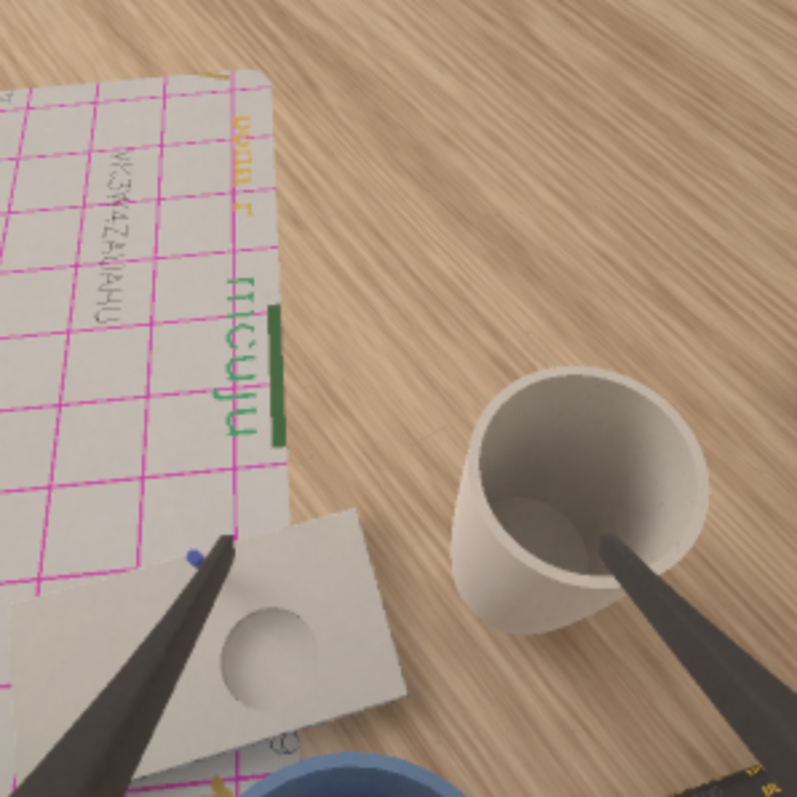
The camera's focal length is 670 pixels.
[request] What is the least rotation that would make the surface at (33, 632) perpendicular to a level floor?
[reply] 90 deg
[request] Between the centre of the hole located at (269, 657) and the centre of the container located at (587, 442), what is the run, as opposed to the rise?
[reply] 0.101 metres
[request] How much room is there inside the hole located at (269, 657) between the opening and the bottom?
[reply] 0.005 metres
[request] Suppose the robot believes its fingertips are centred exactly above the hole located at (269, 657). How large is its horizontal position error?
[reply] 0.052 metres
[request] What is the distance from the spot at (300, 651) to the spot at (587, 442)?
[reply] 0.127 metres
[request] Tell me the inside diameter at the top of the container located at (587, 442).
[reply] 0.054 metres
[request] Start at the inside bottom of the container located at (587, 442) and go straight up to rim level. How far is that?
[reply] 0.094 metres
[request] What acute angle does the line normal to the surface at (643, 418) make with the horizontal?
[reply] 0 deg
